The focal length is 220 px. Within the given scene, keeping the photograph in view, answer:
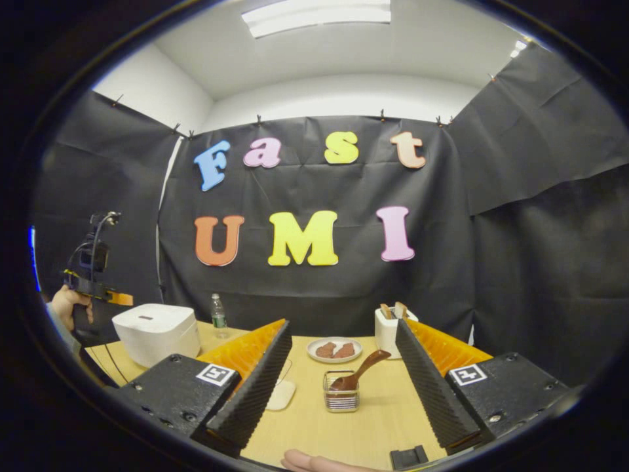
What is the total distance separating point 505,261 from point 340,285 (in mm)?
804

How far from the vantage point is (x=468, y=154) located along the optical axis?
2.838 ft

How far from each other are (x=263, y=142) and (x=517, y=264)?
5.162 feet

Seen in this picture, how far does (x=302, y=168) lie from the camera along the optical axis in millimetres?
1165

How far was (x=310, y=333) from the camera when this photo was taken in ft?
3.163

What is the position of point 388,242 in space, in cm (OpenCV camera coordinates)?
(36.1, 3.4, 98.4)

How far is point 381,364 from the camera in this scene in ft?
1.745

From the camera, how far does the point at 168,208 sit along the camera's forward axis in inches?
46.11

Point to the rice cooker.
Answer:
(155, 331)

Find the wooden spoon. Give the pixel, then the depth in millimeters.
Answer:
[363, 369], 340 millimeters

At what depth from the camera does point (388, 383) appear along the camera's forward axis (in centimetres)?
41.4

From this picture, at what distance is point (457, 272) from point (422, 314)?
1.014ft

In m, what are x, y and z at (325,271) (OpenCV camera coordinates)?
(0.052, 0.200, 1.022)

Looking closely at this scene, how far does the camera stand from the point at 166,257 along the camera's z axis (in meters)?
1.103

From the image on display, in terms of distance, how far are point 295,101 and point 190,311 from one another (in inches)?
76.44

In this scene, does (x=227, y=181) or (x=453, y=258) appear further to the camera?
(x=227, y=181)

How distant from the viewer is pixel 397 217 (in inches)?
39.30

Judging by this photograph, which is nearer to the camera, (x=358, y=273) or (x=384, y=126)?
(x=358, y=273)
